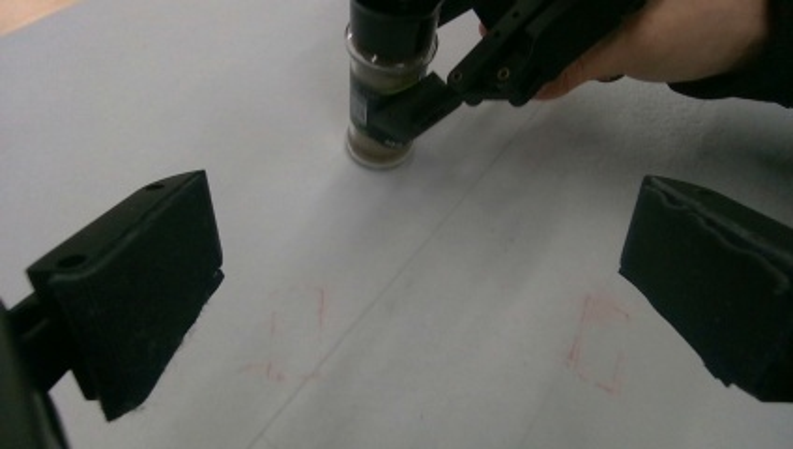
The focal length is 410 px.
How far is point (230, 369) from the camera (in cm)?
17.9
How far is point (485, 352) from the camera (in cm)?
19.5
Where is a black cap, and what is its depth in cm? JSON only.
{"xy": [391, 23], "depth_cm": 15.7}
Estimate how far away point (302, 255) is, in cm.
20.9
